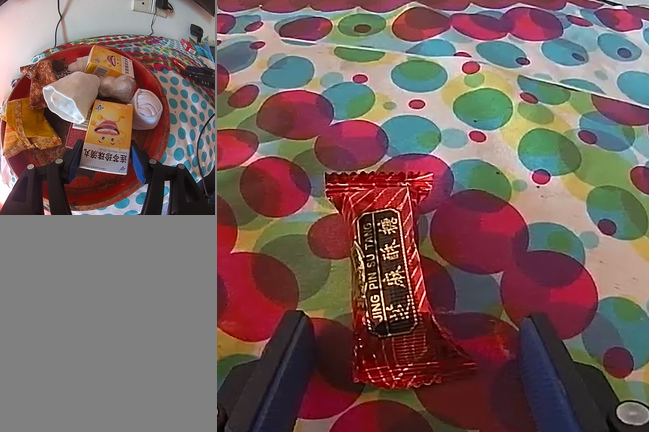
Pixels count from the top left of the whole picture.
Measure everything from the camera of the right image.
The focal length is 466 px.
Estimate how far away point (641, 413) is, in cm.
7.2
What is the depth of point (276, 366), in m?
0.091
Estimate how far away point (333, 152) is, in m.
0.171
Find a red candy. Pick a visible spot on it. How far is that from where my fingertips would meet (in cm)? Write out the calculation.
Where the fingertips would meet: pixel (419, 334), depth ≈ 12.9 cm
Red candy: pixel (395, 284), depth ≈ 11.7 cm
Forward = object depth - fingertip depth = 11.7 - 12.9 = -1.2 cm
Right of the fingertips ≈ -0.6 cm
Down from the fingertips ≈ -1.7 cm
Straight-line distance = sqrt(forward^2 + right^2 + down^2) = sqrt((-1.2)^2 + (-0.6)^2 + (-1.7)^2) = 2.2 cm
